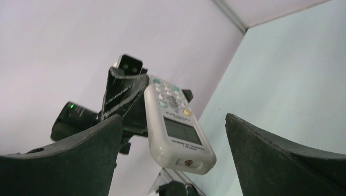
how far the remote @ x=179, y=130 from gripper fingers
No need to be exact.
~3cm.
